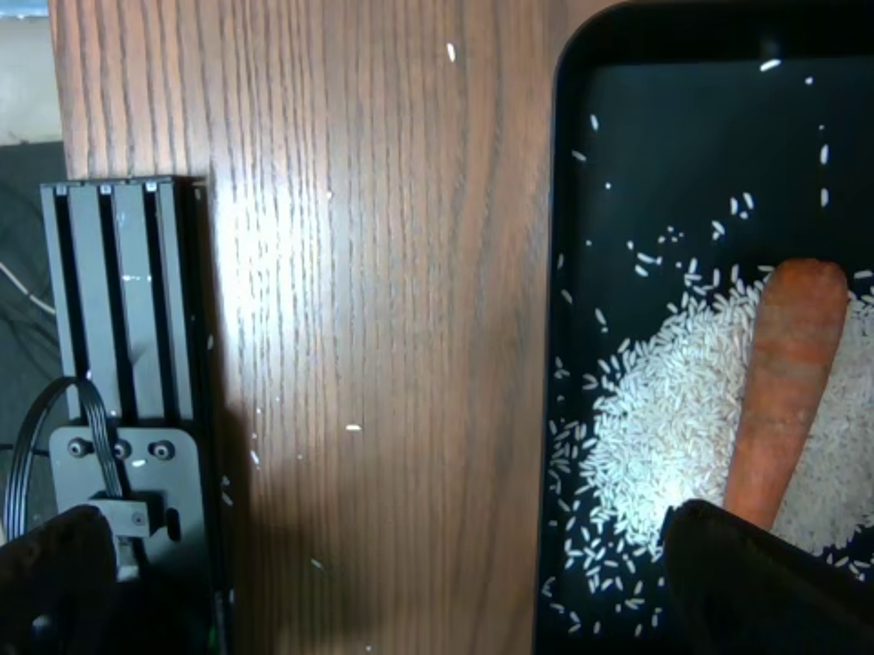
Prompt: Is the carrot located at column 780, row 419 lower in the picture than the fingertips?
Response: No.

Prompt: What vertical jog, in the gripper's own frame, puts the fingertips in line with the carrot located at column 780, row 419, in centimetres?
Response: Move the gripper 5.6 centimetres down.

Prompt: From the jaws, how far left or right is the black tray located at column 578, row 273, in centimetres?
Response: I'd say 8.0 centimetres to the right.

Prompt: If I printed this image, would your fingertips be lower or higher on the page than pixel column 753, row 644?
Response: In the image, the fingertips appear higher than pixel column 753, row 644.

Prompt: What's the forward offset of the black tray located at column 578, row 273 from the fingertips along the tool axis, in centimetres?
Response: Still 15.7 centimetres.

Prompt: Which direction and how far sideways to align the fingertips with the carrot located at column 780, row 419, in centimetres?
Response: I'd say 15.0 centimetres to the right.

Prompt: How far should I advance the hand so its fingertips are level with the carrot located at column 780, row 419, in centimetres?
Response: That'd be 11.3 centimetres.

